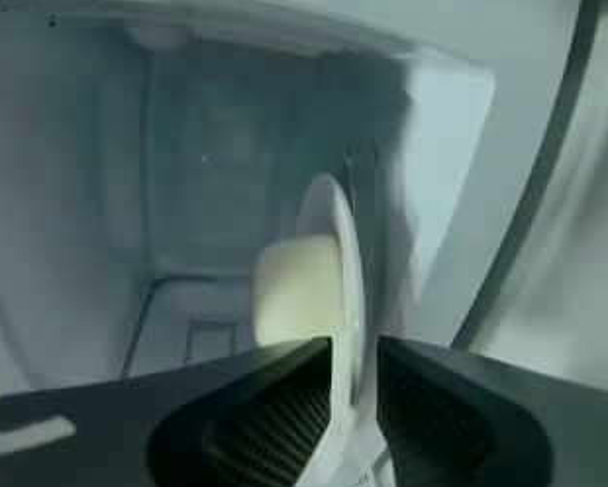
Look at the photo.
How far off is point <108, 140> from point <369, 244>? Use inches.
10.7 in
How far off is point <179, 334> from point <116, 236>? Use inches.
5.1 in
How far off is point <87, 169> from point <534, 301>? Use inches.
12.9 in
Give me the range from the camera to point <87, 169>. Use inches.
9.3 in
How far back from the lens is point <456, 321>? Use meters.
0.116 m
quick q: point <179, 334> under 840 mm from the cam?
yes
